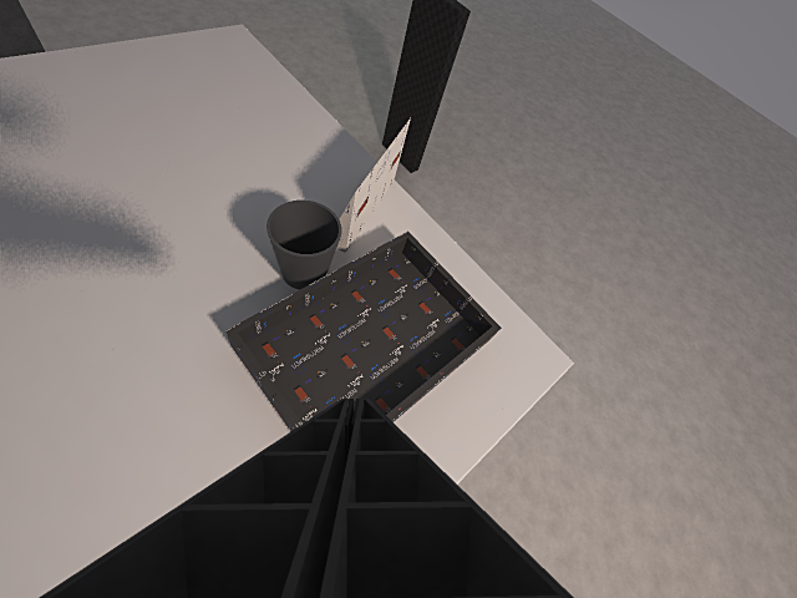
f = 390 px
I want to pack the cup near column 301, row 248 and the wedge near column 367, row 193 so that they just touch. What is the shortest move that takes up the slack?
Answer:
2 cm.
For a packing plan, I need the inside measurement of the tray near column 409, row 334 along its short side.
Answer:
14 cm.
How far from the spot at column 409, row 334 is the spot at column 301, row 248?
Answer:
16 cm.
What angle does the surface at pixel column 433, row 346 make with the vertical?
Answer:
90 deg.
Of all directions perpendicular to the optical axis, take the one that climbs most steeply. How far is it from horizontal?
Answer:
33 deg.
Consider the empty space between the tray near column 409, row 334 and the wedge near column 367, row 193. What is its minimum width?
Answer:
3 cm.
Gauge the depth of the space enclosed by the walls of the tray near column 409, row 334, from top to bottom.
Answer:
3 cm.
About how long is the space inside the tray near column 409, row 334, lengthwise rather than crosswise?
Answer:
22 cm.
